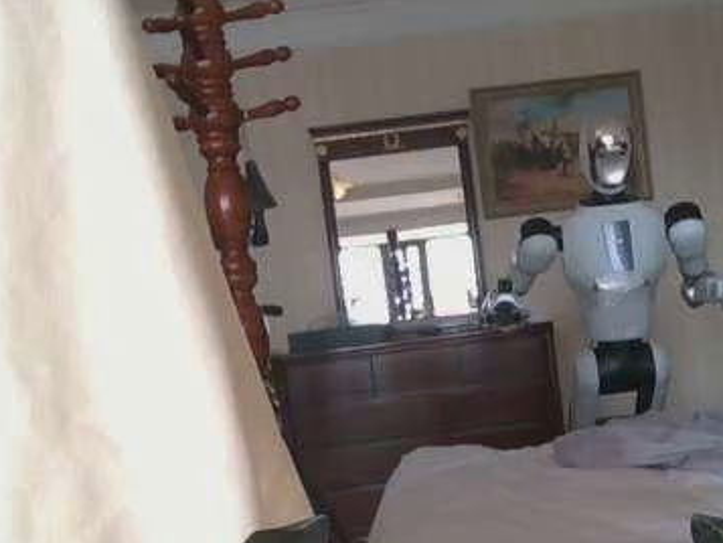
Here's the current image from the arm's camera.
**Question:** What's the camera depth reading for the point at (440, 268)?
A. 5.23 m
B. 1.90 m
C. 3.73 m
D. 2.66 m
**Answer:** C

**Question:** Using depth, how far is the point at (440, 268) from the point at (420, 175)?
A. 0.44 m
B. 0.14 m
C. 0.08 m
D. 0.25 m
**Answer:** A

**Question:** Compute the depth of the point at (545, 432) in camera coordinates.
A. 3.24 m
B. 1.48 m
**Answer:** A

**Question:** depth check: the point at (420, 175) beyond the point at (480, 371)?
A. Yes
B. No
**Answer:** A

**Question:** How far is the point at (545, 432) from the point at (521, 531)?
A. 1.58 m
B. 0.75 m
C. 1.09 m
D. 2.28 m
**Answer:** D

